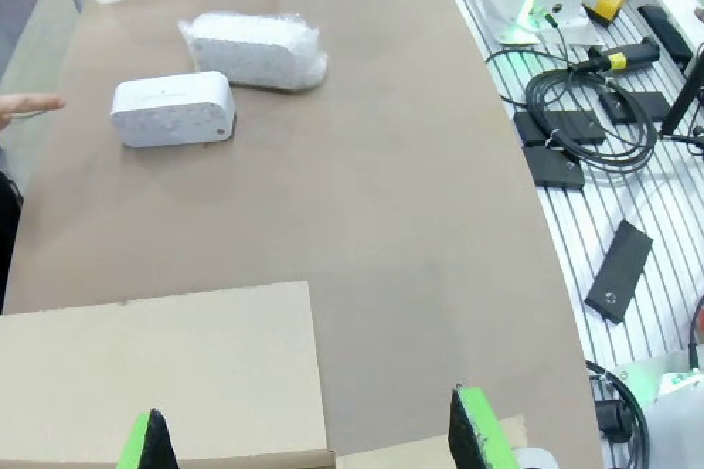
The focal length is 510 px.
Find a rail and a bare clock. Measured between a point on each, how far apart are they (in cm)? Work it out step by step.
Rail: at (599, 135), depth: about 69.0 cm
Bare clock: at (170, 111), depth: about 53.1 cm
Offset across the image: about 62.6 cm
Depth offset = 69.0 - 53.1 = 15.9 cm
Straight-line distance = sqrt(offset across the image^2 + depth offset^2) = sqrt(62.6^2 + 15.9^2) = 64.6 cm
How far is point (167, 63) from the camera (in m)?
0.66
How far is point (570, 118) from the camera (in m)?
0.71
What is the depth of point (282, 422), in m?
0.33
